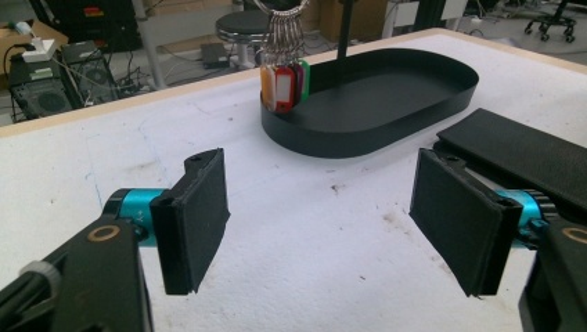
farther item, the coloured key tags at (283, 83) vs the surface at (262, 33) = surface at (262, 33)
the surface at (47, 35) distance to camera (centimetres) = 195.5
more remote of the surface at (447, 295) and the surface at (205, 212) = surface at (447, 295)
